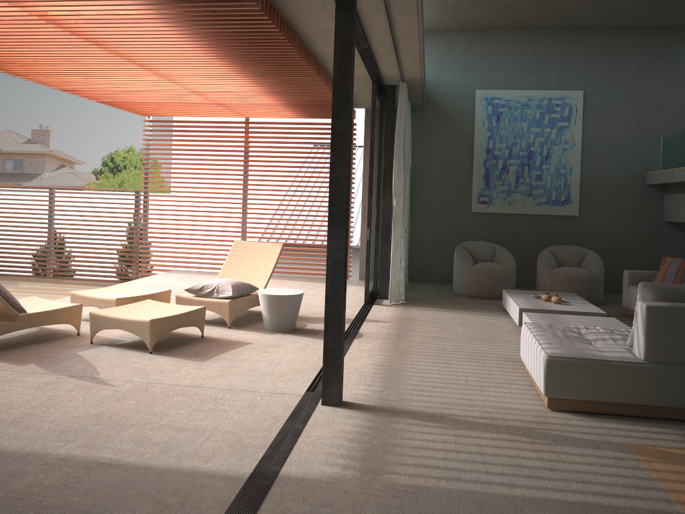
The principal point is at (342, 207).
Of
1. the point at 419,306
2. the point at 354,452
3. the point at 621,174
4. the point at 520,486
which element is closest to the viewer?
the point at 520,486

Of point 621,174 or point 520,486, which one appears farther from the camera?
point 621,174

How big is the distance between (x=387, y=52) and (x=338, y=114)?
2834 mm

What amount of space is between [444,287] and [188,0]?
6.52 meters

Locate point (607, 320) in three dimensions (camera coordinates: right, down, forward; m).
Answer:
(2.62, 1.11, 5.83)

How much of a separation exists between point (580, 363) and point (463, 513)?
1.64 metres

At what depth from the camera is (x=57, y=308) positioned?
17.5 ft

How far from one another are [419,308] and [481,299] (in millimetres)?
1381

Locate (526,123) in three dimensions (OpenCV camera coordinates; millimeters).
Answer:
(3053, -1389, 9794)

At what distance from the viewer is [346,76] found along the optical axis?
3.80 m

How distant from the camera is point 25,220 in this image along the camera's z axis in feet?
60.4

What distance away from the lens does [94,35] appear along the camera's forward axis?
548 cm

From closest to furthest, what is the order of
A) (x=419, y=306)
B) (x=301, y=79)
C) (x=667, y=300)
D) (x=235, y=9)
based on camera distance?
(x=667, y=300) < (x=235, y=9) < (x=301, y=79) < (x=419, y=306)

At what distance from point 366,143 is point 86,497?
8.12 m

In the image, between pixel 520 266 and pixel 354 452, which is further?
pixel 520 266

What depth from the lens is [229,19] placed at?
483 cm

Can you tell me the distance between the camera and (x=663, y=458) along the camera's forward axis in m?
3.18

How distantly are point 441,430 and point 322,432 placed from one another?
0.71 meters

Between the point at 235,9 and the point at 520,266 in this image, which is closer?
the point at 235,9

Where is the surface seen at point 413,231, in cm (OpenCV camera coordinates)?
(121, 41, 1011)

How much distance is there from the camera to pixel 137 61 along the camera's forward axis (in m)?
6.39

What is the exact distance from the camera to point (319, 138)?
10398 millimetres

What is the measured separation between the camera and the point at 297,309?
237 inches
